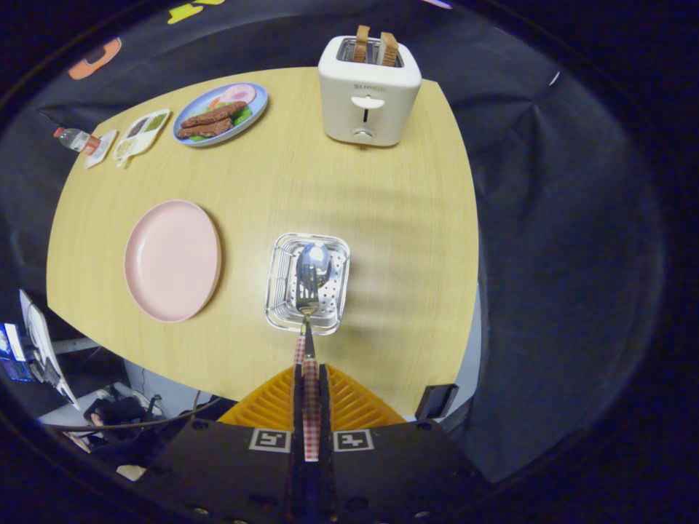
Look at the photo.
The distance from the camera to the pink plate at pixel (172, 261) is 30.2cm.
Between the spot at pixel (186, 213) and the white toaster at pixel (368, 98), the object deeper in the scene is the spot at pixel (186, 213).
The spot at pixel (190, 310) is at a depth of 29.1cm.
The spot at pixel (277, 212) sits 33.0cm from the camera.
